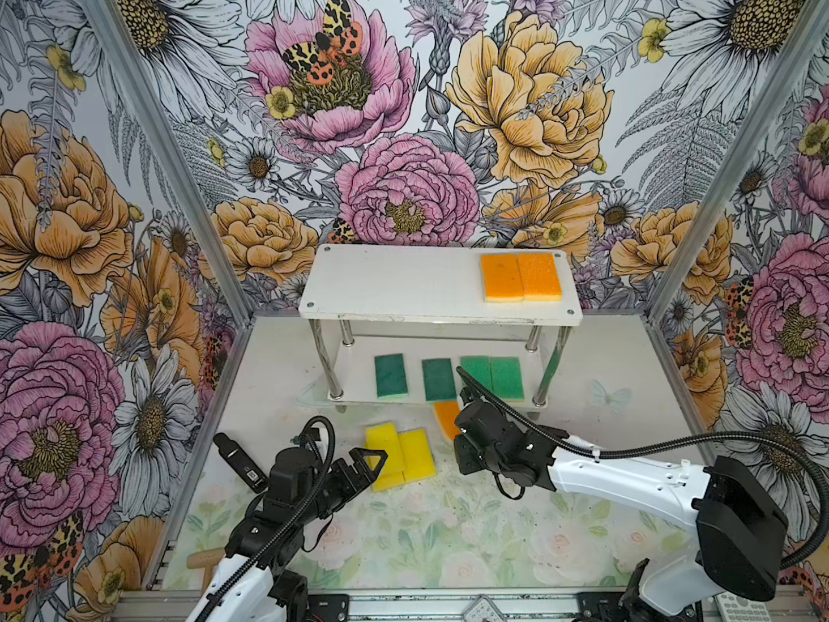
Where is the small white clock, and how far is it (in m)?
(482, 620), 0.735 m
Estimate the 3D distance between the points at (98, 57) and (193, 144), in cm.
19.7
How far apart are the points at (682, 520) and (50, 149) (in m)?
0.99
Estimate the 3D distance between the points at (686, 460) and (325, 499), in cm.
51.4
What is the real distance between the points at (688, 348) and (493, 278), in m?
0.67
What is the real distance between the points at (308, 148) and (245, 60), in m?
0.18
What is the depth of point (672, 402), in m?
1.06
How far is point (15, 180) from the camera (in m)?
0.59
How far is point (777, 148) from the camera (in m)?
0.85
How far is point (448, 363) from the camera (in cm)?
102.6
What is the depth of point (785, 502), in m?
0.82
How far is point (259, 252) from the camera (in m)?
1.13
